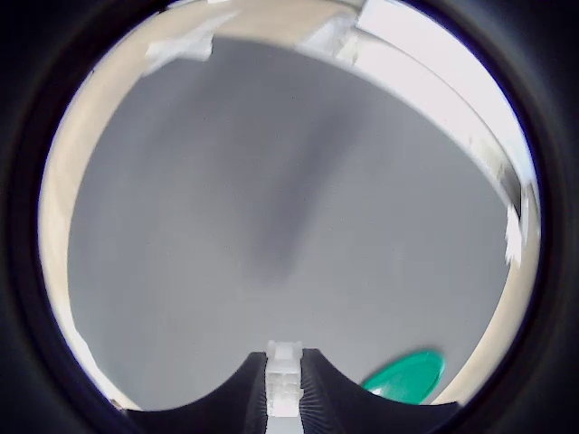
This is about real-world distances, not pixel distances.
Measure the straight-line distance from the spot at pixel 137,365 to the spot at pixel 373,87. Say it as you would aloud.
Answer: Twenty-six centimetres
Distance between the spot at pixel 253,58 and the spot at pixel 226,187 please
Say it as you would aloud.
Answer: Nine centimetres
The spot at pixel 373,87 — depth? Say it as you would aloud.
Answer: Thirteen centimetres
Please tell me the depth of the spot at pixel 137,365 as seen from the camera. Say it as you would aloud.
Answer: Twelve centimetres
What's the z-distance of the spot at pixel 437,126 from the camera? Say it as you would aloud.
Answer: Thirteen centimetres
